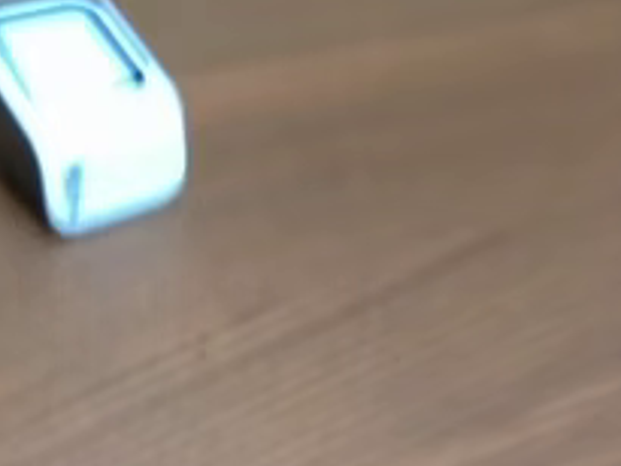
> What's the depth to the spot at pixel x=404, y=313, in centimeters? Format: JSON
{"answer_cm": 51.3}
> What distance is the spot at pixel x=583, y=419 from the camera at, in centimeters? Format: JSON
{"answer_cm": 46.4}
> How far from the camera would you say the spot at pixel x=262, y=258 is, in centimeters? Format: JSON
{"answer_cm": 53.9}
